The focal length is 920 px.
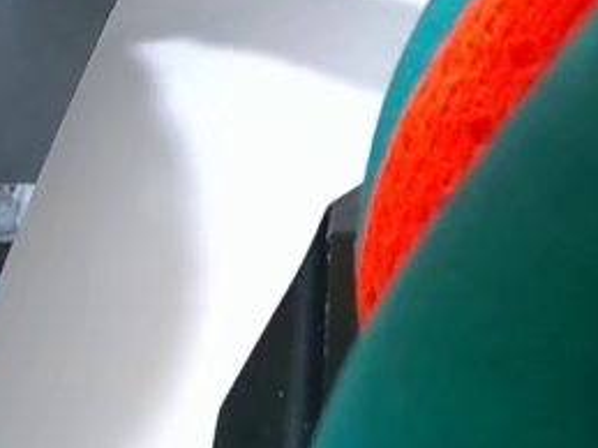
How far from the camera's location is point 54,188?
0.332m

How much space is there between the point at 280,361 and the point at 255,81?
11.95 inches

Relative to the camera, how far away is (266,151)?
336mm

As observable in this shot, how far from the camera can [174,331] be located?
285 millimetres

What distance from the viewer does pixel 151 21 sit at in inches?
15.78

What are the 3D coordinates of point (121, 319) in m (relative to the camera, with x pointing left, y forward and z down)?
(0.054, 0.291, 0.029)

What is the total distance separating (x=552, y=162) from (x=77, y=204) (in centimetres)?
28.8

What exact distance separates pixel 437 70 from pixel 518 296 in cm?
1.6

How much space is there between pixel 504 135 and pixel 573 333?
0.012 meters

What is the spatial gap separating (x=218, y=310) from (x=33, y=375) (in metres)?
0.057

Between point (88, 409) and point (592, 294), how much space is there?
235mm

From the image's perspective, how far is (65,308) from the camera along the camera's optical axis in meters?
0.298

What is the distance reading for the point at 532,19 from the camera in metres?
0.054

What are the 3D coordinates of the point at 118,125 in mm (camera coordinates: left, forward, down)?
(68, 352, -38)

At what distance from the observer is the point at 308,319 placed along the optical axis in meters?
0.071

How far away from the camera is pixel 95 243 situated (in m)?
0.314

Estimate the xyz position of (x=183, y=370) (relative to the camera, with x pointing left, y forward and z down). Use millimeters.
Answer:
(33, 274, 42)

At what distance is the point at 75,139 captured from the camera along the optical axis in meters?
0.348
